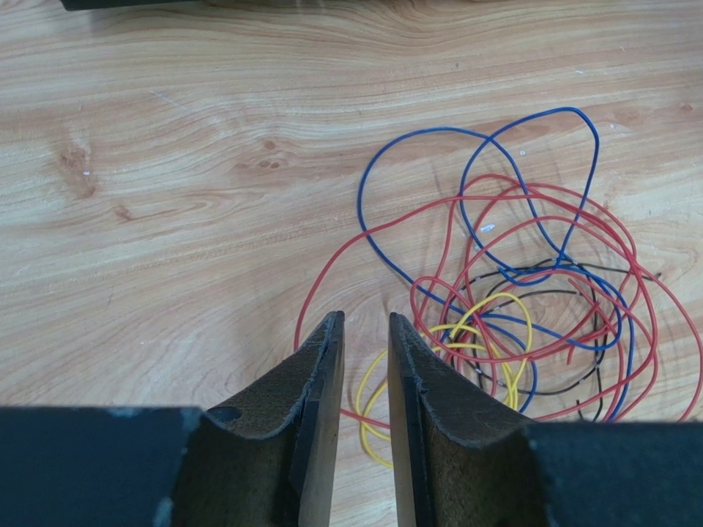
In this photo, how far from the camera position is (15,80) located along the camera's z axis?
23.2 centimetres

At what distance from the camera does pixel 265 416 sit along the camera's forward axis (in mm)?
72

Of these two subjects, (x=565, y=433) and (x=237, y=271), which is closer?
(x=565, y=433)

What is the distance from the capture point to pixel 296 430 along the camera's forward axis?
0.06 meters

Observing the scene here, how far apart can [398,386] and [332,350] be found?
0.02 meters

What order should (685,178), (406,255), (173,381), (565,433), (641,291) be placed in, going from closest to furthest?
(565,433) → (173,381) → (406,255) → (641,291) → (685,178)

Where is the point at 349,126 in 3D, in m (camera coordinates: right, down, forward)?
(-0.001, -0.075, 0.260)

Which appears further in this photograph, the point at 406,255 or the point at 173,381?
the point at 406,255

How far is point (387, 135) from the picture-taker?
26.3 centimetres

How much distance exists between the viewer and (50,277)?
0.712ft

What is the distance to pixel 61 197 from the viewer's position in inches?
8.85

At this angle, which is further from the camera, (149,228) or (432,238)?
(432,238)

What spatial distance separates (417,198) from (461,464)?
0.732 feet

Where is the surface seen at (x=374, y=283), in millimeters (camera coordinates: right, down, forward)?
(12, 10, 244)

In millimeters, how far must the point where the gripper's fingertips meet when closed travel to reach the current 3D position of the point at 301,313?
90

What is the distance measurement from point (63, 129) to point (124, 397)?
0.13m

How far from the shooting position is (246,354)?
22.6cm

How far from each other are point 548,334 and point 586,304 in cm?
3.1

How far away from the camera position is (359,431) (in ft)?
0.75

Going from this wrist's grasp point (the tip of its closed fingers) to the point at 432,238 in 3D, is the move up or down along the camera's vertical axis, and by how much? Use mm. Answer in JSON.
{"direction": "up", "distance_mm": 34}

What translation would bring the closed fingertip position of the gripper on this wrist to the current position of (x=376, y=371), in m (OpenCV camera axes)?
(0.008, 0.033, 0.086)

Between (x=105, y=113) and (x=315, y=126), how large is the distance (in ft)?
0.34

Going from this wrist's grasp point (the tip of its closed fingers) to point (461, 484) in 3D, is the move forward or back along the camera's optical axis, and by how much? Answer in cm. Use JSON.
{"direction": "back", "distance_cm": 10.1}

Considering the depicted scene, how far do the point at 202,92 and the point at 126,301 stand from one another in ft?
0.37

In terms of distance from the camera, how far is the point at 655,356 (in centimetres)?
26.0

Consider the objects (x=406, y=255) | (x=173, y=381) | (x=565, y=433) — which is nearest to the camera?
(x=565, y=433)

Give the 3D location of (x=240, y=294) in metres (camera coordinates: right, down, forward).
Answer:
(-0.053, 0.015, 0.231)
